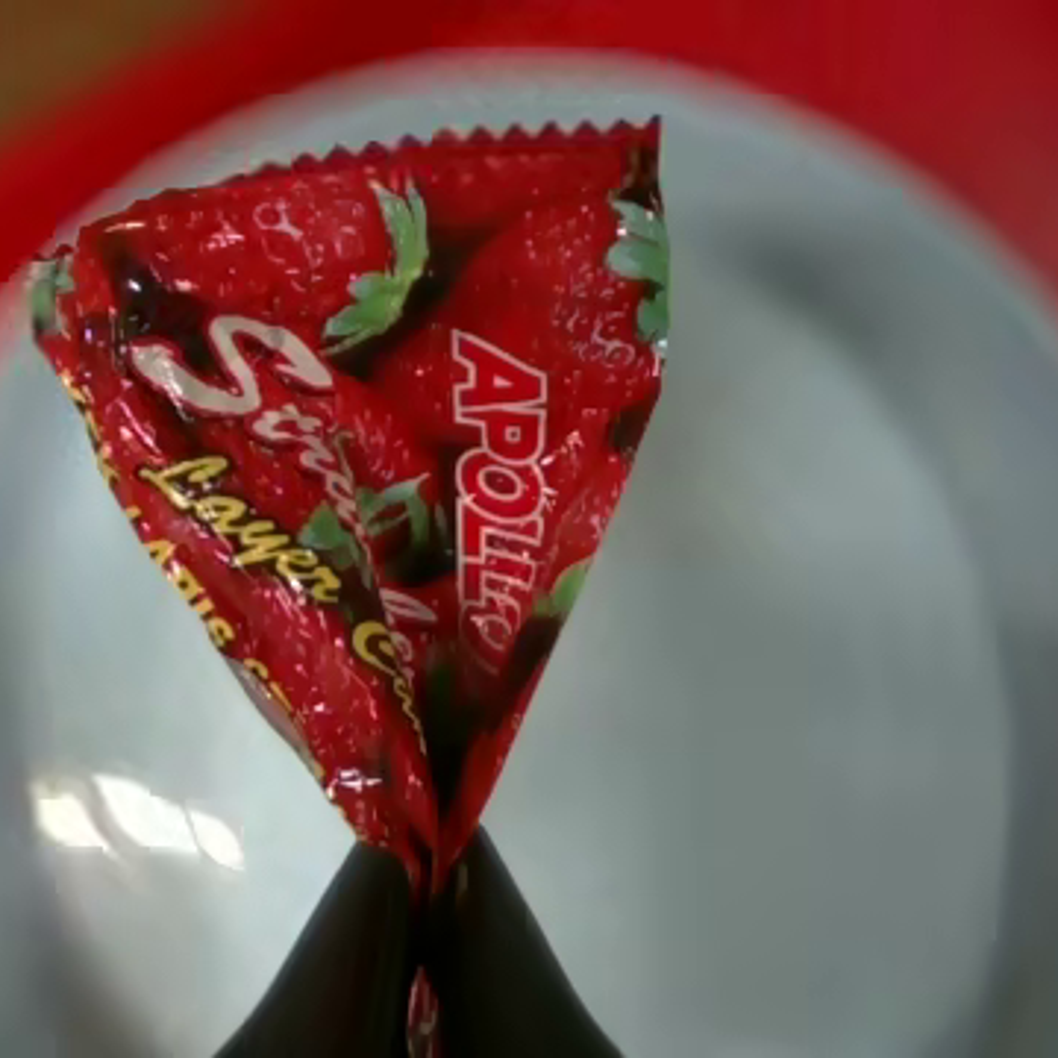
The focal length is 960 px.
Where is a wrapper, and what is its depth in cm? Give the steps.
Pixel: (374, 471)
Edges: (339, 150), (393, 860)
Apparent size = √((393 − 339)² + (860 − 150)²) = 712 px
Actual size ≈ 6.3 cm
Distance from the camera = focal length × actual size ÷ apparent size = 960 × 6.3 ÷ 712 = 8.5 cm
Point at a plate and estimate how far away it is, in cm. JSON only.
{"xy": [903, 765], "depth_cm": 15.0}
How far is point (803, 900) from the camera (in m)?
0.149
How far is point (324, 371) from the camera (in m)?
0.086
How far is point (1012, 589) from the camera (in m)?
0.152
